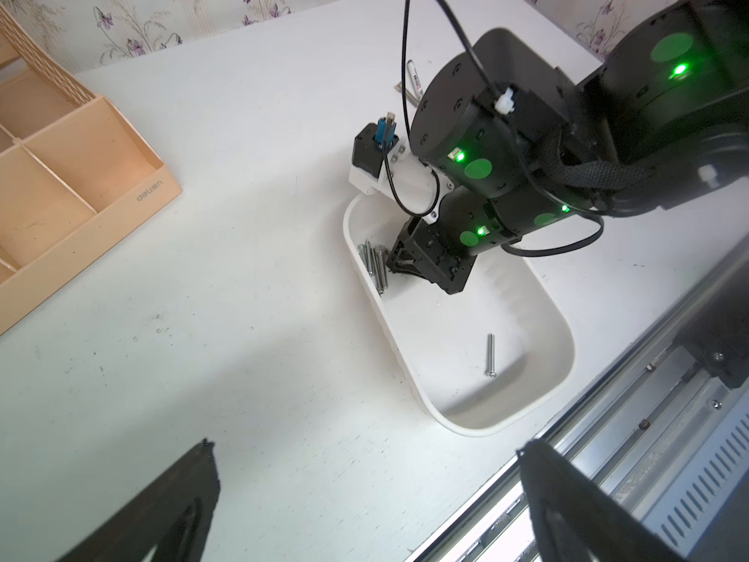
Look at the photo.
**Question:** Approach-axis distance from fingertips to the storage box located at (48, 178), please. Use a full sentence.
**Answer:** The along-axis distance from the fingertips to the storage box located at (48, 178) works out to 10.1 in.

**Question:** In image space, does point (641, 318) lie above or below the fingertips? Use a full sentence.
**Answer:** In the image, point (641, 318) is above the fingertips.

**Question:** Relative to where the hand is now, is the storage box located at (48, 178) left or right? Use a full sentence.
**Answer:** Relative to the end effector, the storage box located at (48, 178) falls on the left.

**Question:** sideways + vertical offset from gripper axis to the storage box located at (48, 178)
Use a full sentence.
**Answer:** Aligning the claw with the storage box located at (48, 178) in the end effector's frame takes 12.7 in left and 1.1 in up.

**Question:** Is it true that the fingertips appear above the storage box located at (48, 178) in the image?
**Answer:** No.

